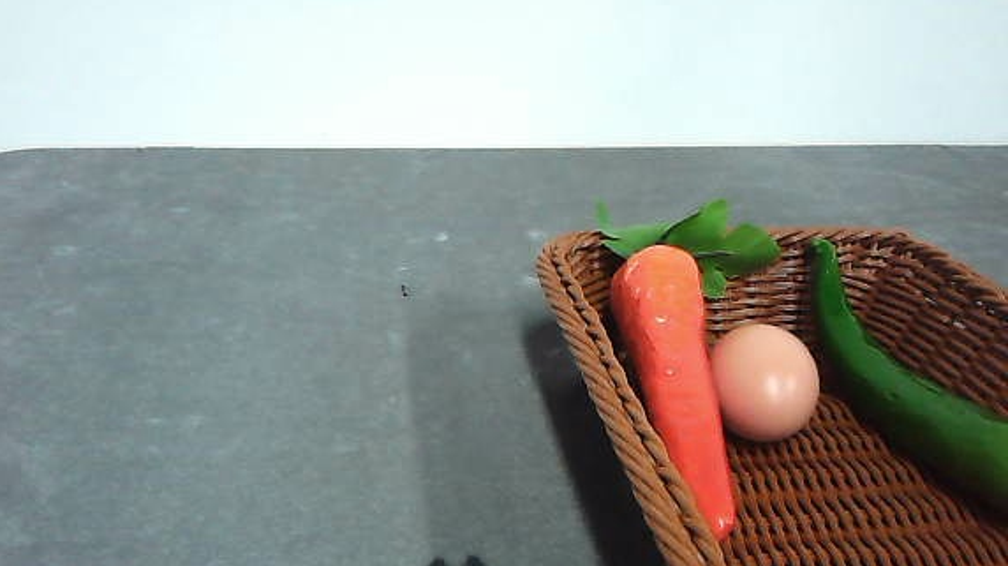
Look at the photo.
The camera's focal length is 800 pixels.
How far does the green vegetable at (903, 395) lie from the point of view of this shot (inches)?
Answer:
12.9
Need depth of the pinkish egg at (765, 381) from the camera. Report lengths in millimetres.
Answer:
314
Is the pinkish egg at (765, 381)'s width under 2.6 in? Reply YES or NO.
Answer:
YES
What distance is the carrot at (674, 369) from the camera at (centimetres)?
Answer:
31.4
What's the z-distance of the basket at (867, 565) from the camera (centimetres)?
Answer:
27.7
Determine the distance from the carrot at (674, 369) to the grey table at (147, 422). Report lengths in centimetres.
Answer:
22.8
